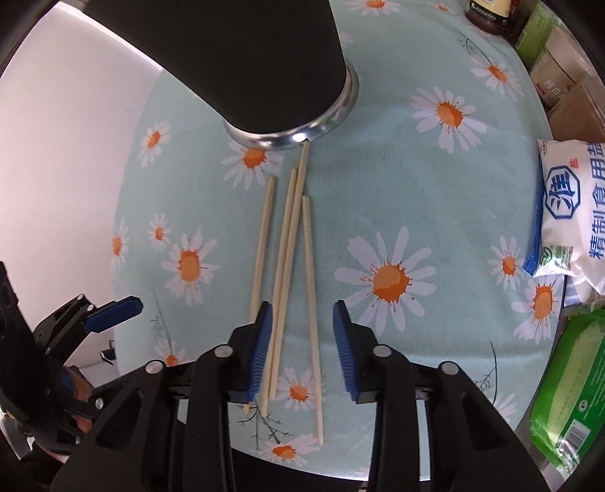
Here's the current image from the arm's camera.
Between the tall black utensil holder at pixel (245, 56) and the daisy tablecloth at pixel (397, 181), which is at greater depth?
The daisy tablecloth is further away.
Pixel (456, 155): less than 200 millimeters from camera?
Yes.
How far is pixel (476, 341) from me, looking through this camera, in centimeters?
Pixel (476, 341) sits about 11.7 centimeters away.
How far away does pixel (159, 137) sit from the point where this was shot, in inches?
Its depth is about 8.1 inches.
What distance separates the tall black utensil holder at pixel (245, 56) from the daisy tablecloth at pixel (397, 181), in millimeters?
~116 millimeters
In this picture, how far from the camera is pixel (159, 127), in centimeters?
Roughly 20.7 centimeters.
